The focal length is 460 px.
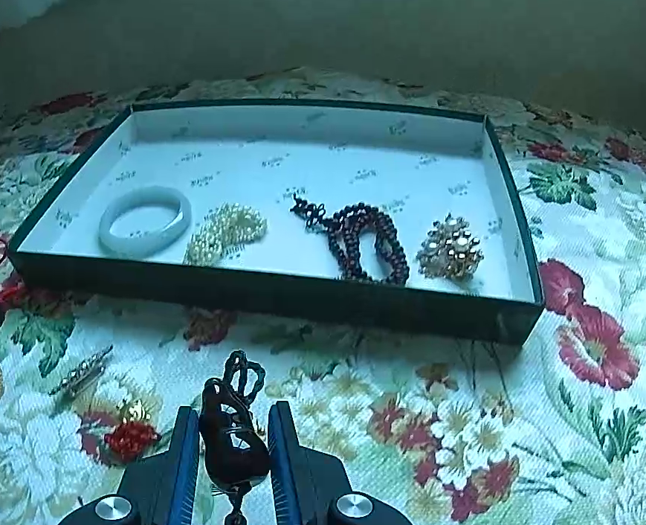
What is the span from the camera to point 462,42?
21.63 inches

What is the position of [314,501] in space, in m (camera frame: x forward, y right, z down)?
(0.077, 0.000, 0.044)

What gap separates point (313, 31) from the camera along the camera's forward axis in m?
0.560

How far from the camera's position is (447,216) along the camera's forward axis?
317 mm

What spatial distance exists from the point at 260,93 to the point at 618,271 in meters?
0.393

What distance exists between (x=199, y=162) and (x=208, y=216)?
0.079m

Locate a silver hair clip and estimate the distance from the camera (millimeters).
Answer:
(81,379), 218 millimeters

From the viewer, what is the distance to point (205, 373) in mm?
225

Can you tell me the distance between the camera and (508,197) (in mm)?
294

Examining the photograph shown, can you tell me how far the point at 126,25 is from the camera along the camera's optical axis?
0.550 m

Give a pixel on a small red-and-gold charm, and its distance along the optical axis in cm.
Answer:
(133,431), 19.0 cm

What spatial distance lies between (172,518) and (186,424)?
3.4 centimetres

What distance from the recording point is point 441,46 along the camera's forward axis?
0.558 metres

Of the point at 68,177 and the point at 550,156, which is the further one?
the point at 550,156

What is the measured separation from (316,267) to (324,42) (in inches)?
16.43

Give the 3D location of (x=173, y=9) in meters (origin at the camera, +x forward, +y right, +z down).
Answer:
(0.538, -0.187, -0.357)

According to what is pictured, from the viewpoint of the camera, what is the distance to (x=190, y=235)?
0.304 m

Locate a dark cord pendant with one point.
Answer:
[233,442]

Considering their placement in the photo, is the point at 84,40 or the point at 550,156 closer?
the point at 550,156

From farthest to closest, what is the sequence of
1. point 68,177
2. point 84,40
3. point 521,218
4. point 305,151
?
1. point 84,40
2. point 305,151
3. point 68,177
4. point 521,218
